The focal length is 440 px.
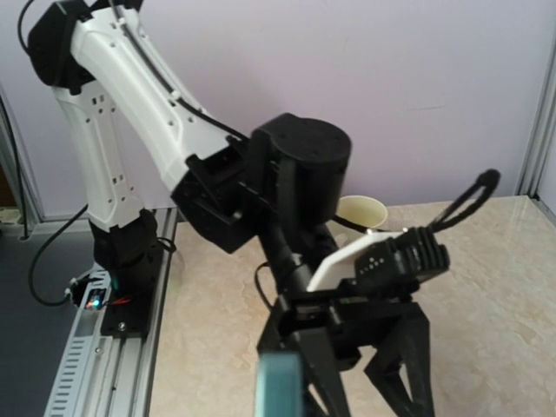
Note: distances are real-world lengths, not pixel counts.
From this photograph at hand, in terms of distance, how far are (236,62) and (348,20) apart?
0.643ft

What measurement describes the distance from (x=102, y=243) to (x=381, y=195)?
1.791 feet

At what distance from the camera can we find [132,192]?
22.42 inches

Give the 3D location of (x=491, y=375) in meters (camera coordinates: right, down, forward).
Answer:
(0.277, 0.213, 0.511)

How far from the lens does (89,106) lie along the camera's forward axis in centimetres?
45.8

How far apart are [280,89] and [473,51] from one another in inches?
13.91

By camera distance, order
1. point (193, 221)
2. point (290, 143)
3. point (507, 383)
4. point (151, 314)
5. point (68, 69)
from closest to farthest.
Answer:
point (290, 143)
point (193, 221)
point (68, 69)
point (507, 383)
point (151, 314)

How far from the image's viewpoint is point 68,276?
0.698 meters

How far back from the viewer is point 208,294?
2.164 feet

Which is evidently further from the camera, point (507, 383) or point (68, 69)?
point (507, 383)

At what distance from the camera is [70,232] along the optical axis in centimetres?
80.0

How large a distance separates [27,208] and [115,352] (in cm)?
40.2

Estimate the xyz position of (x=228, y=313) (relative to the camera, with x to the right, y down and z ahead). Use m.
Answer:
(-0.066, 0.150, 0.627)

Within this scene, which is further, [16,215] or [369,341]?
[16,215]

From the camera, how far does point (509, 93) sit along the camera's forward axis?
772mm

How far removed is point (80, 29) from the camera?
0.368 metres

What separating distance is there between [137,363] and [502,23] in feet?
2.630

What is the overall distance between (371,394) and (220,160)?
33.8 centimetres

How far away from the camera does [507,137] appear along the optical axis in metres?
0.826

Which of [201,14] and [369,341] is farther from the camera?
[201,14]

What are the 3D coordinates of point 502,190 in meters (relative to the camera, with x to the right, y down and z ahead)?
(0.497, -0.039, 0.897)

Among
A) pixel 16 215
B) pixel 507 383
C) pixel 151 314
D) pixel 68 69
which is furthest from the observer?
pixel 16 215

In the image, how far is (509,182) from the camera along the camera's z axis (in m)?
0.888
